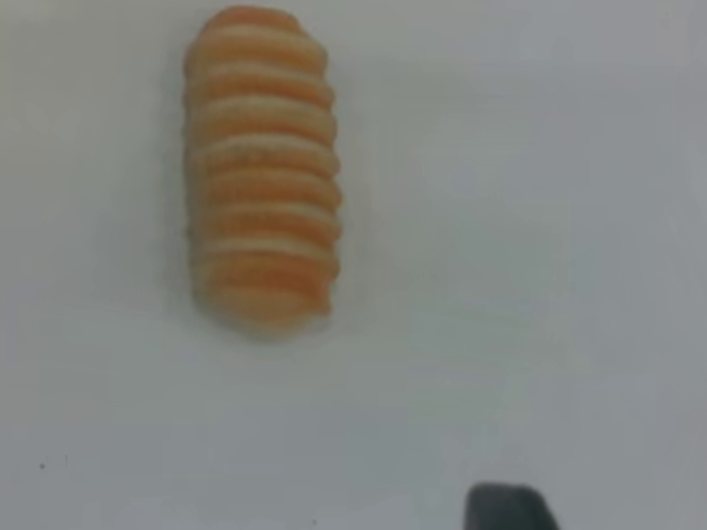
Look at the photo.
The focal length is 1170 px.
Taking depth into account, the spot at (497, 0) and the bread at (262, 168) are 6.9 inches apart.
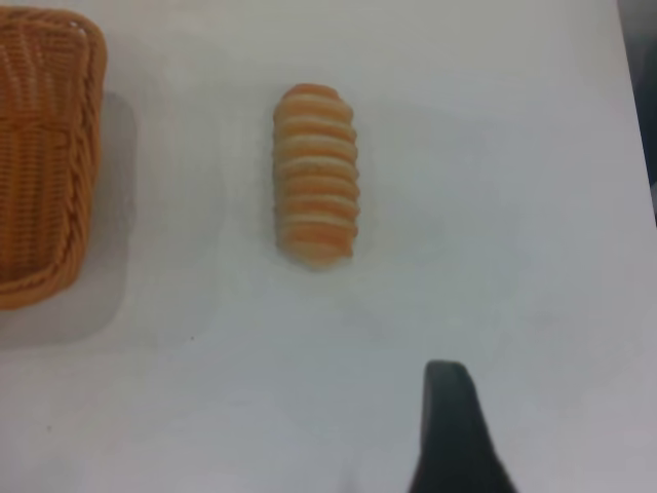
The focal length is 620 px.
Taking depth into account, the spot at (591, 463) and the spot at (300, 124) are 12.4 inches apart.
